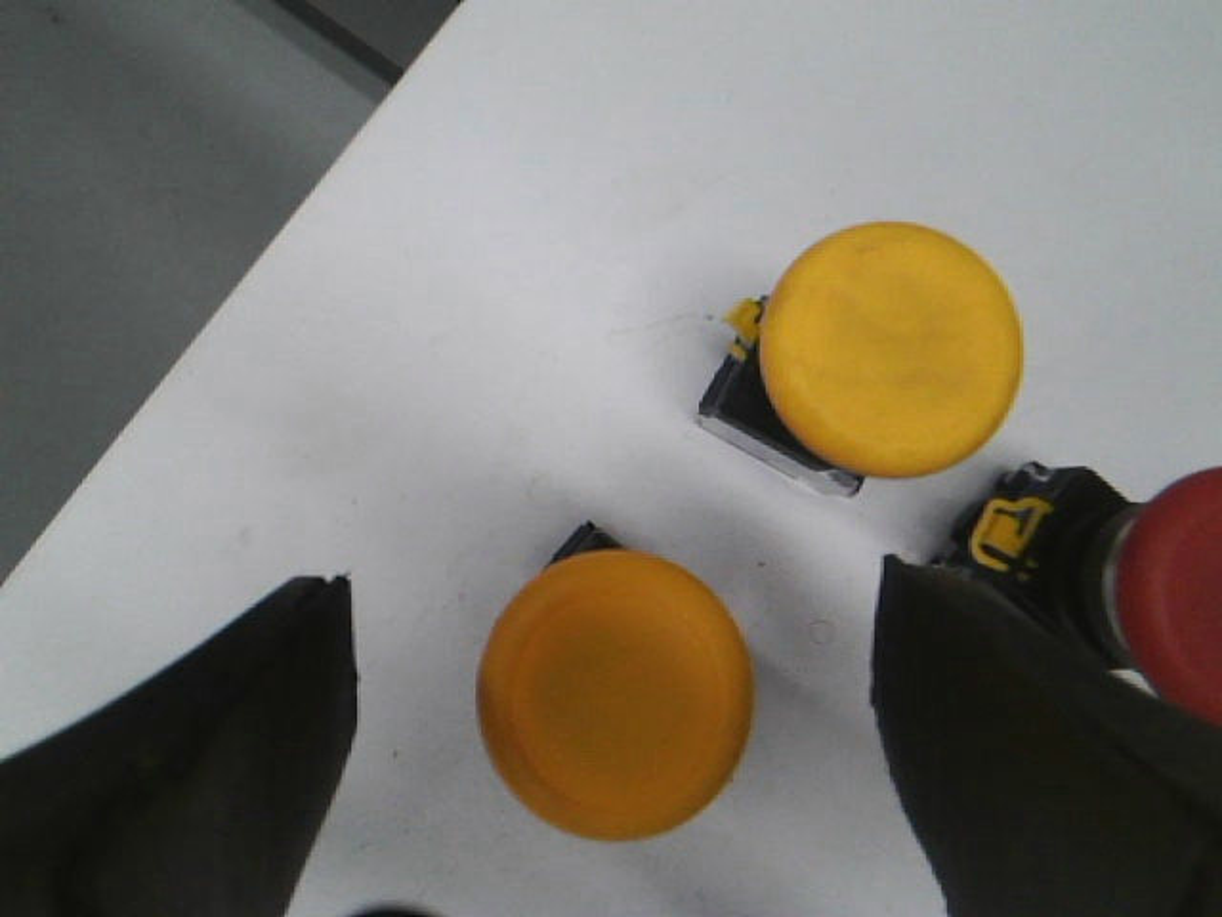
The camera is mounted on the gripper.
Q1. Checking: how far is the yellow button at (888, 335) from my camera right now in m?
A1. 0.138 m.

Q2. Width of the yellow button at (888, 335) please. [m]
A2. Best guess: 0.038 m.

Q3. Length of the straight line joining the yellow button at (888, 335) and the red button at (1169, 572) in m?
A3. Somewhere around 0.052 m.

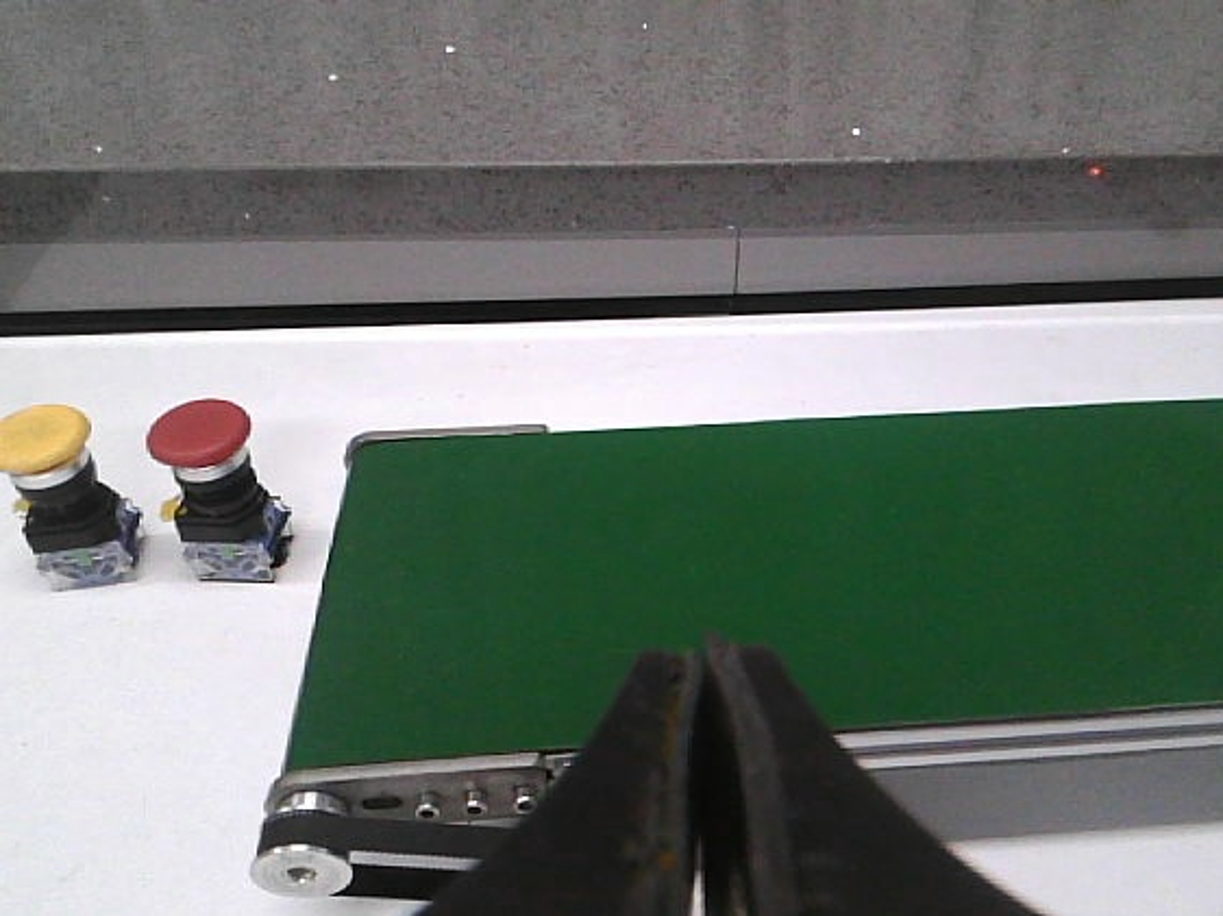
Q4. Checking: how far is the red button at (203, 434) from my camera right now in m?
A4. 0.421 m.

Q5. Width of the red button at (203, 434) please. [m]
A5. Best guess: 0.038 m.

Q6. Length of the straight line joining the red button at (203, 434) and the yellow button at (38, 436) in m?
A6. Somewhere around 0.062 m.

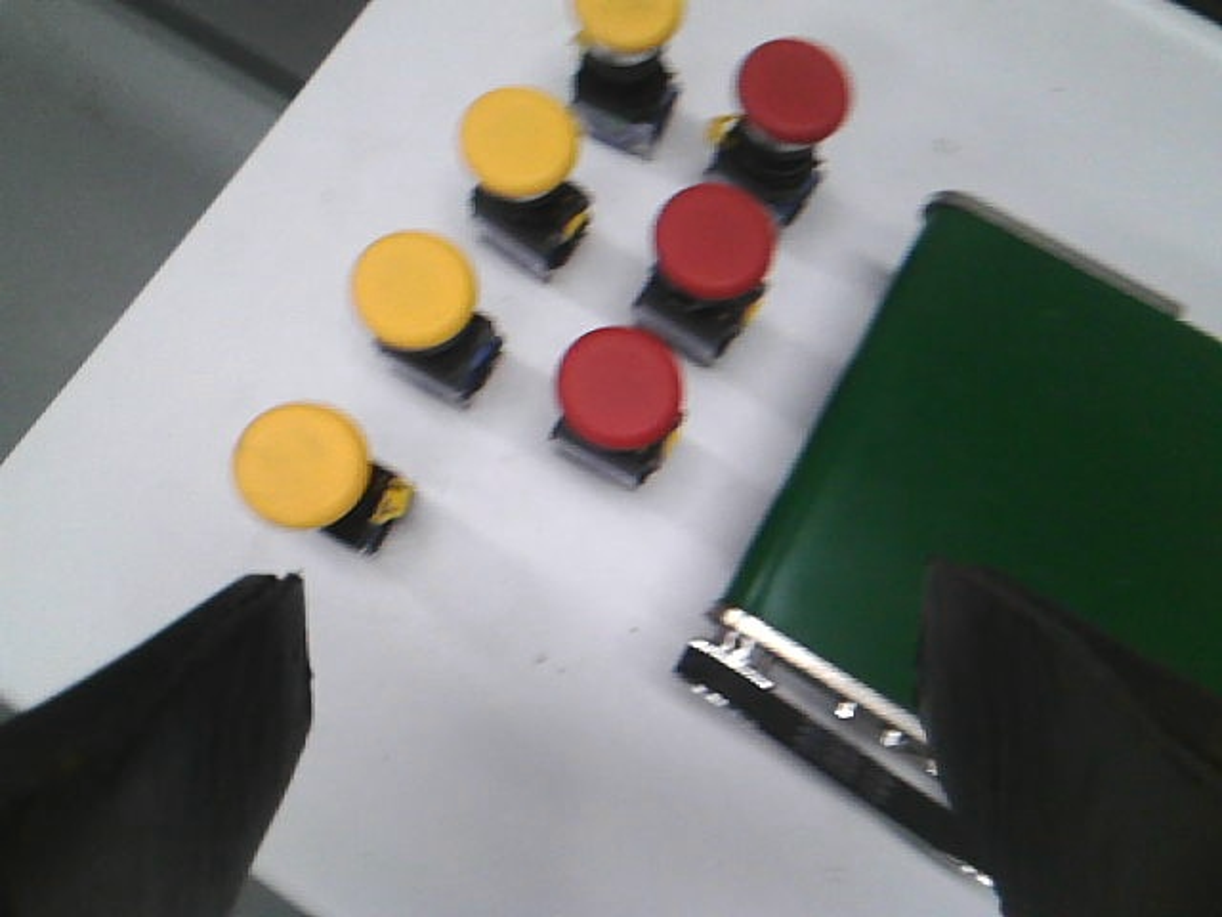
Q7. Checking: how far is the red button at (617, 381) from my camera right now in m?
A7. 0.273 m.

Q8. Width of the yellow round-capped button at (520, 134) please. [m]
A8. Best guess: 0.037 m.

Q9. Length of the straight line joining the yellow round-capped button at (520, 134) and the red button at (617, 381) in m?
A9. Somewhere around 0.085 m.

